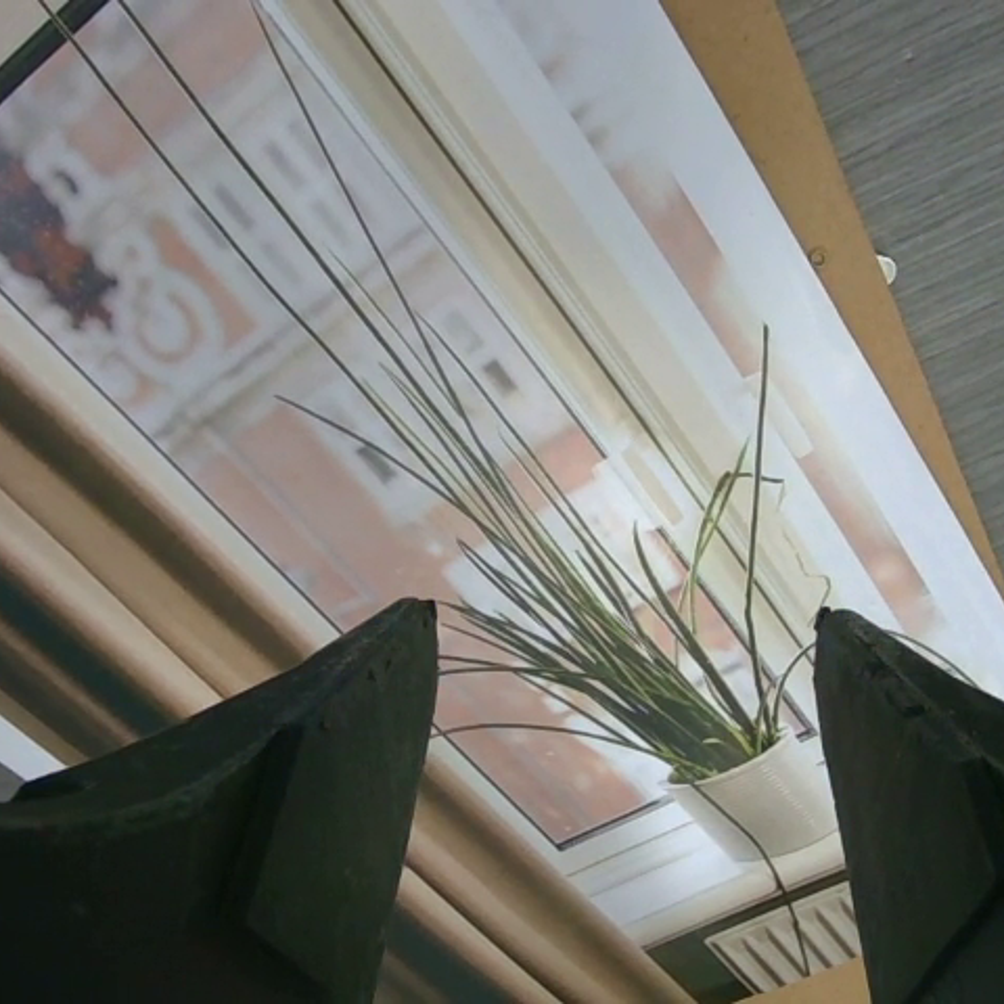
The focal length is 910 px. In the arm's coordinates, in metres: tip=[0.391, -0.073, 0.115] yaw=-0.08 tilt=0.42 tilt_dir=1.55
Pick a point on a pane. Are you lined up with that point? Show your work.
Pane: at (55, 197)
Where the gripper would land: (637, 423)
Gap right in the picture ~ -0.135 m
Gap up in the picture ~ 0.056 m
Picture right, in the arm's axes = (cos(yaw), sin(yaw)) = (cos(-0.08), sin(-0.08)) = (0.997, -0.080)
Picture up, in the arm's axes = (-sin(yaw), cos(yaw)) = (0.080, 0.997)
Move = gap right * picture right + gap up * picture up = -0.135 * (0.997, -0.080) + 0.056 * (0.080, 0.997) = (-0.130, 0.067) m
New position = tip + move = (0.391, -0.073) + (-0.130, 0.067) = (0.261, -0.006) m
Length of the move = sqrt((-0.130)**2 + 0.067**2) = 0.146 m
Lined up (within 0.02 m)? 0.146 >= 0.02, so no
